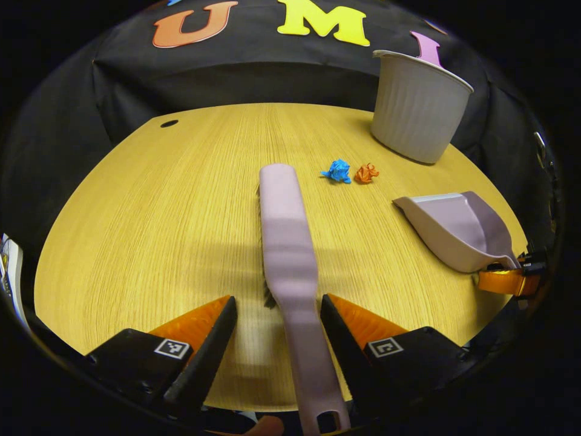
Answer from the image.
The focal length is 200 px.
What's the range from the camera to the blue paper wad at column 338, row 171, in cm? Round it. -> 22 centimetres
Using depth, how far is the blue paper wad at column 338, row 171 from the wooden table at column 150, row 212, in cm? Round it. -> 24 centimetres
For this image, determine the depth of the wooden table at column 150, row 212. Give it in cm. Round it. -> 19 centimetres
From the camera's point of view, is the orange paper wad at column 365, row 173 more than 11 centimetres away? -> yes
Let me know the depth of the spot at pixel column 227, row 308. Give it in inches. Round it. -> 5 inches
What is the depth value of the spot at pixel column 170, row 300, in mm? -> 131 millimetres
